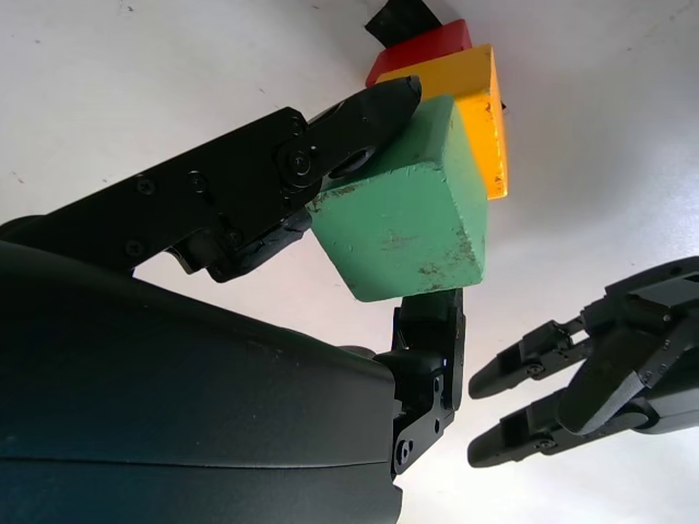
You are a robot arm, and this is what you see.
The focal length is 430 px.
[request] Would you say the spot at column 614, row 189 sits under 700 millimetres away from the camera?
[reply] Yes.
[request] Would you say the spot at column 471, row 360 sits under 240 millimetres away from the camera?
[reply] No.
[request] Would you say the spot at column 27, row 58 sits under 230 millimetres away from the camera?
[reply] No.
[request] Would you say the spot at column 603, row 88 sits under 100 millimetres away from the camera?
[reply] No.
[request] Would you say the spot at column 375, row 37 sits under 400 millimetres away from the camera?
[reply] Yes.
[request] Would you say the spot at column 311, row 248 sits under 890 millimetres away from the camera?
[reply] Yes.
